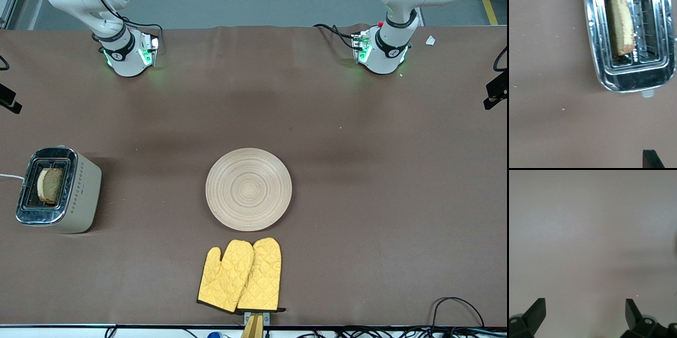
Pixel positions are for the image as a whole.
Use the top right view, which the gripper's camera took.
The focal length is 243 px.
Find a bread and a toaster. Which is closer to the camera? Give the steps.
Bread: pixel (621, 25), depth ≈ 40.6 cm
Toaster: pixel (661, 40), depth ≈ 44.8 cm
Depths: 40.6 < 44.8
Answer: bread
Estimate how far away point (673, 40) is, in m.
0.444
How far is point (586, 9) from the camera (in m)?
0.440
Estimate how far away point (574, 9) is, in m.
0.610
